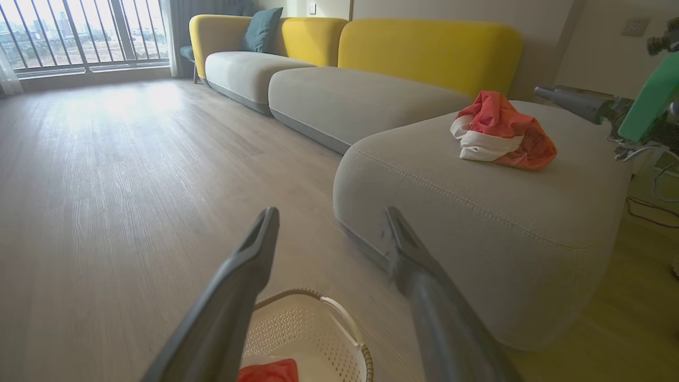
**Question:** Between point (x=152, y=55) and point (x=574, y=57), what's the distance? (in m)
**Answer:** Around 4.009 metres.

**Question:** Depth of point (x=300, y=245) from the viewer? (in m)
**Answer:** Around 0.827 metres.

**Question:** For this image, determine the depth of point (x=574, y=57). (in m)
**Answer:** Around 1.235 metres.

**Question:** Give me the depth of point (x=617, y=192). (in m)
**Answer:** Around 0.518 metres.

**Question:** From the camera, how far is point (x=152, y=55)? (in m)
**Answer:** Around 3.091 metres.

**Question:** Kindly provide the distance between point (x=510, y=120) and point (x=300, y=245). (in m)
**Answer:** Around 0.648 metres.

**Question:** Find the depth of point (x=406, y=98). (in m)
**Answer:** Around 1.061 metres.

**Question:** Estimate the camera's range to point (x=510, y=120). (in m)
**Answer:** Around 0.519 metres.

